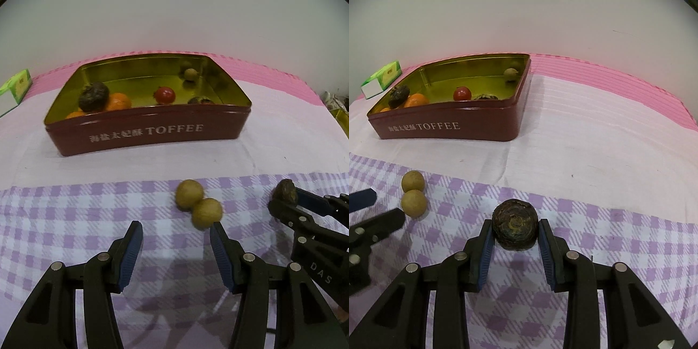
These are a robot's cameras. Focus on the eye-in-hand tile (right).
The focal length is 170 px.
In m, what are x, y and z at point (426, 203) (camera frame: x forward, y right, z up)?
(0.129, -0.087, -0.025)

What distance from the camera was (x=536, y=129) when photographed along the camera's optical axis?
18.8 centimetres

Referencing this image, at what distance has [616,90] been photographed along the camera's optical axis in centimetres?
27.2

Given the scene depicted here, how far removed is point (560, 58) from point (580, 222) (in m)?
0.402

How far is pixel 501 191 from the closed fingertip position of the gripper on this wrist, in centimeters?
3.4

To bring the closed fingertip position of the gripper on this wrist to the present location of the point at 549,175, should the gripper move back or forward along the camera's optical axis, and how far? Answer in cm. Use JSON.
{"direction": "forward", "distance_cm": 2.7}

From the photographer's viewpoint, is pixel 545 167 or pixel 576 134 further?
pixel 576 134

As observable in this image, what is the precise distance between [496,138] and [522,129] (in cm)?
3.4

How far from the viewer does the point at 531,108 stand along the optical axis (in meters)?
0.212

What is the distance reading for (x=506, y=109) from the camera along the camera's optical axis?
0.475 ft

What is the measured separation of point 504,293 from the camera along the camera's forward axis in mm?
97

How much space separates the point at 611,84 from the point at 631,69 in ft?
0.487

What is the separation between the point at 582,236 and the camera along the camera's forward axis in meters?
0.122

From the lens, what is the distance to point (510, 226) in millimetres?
106

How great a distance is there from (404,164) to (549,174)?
167 mm

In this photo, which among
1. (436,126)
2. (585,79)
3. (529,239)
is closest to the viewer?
(529,239)

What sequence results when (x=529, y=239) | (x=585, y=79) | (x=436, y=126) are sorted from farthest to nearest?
(x=585, y=79), (x=436, y=126), (x=529, y=239)

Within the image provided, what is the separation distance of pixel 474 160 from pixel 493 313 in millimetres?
141

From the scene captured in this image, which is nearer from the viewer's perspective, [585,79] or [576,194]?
[576,194]

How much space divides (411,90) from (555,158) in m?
0.313

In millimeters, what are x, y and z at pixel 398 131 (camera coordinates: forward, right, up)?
(176, -172, 62)

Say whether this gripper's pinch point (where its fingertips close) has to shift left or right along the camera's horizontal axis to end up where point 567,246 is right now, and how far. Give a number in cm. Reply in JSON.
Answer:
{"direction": "right", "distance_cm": 3.1}

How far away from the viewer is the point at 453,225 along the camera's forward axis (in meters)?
0.126

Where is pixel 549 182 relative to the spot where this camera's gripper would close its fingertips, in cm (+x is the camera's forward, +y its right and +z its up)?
(2.2, 2.9, 3.5)

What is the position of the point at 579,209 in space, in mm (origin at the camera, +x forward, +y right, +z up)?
(135, 49, -30)

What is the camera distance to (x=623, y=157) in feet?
0.554
